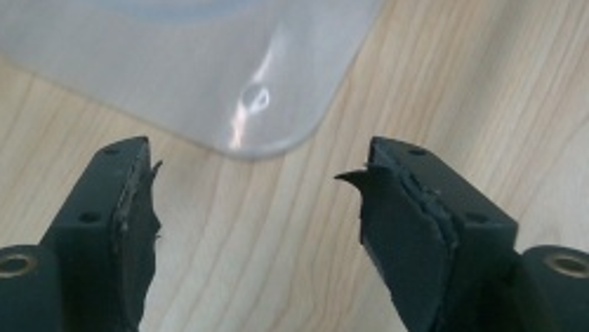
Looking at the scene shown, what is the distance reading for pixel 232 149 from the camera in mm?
202

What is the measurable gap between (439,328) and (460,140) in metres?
0.12

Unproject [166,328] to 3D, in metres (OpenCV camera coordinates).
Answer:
(-0.046, 0.058, 0.176)

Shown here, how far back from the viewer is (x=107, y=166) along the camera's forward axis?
9.4 centimetres

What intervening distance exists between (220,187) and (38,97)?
102mm

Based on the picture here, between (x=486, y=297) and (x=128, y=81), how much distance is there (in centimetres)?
18.3

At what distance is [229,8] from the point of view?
0.23m

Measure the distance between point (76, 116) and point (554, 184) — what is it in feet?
0.62

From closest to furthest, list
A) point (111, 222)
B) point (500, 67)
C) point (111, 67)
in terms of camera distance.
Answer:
point (111, 222)
point (500, 67)
point (111, 67)

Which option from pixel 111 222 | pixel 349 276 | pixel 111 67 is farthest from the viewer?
pixel 111 67

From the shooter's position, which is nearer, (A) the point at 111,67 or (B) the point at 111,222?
(B) the point at 111,222

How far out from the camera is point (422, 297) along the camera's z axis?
8.8cm

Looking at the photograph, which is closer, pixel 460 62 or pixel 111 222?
pixel 111 222

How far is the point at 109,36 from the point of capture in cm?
23.3

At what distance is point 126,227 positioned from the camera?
8.0cm

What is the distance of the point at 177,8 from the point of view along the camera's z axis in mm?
235

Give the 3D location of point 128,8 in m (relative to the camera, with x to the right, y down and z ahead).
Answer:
(-0.080, -0.076, 0.239)

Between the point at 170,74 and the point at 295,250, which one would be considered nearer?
the point at 295,250

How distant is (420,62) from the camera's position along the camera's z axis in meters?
0.21

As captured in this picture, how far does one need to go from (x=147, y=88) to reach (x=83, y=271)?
0.511 feet

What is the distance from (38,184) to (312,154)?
0.381ft

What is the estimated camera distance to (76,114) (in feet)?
0.72

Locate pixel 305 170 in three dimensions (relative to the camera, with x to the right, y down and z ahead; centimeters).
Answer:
(0.3, 0.2, 19.5)
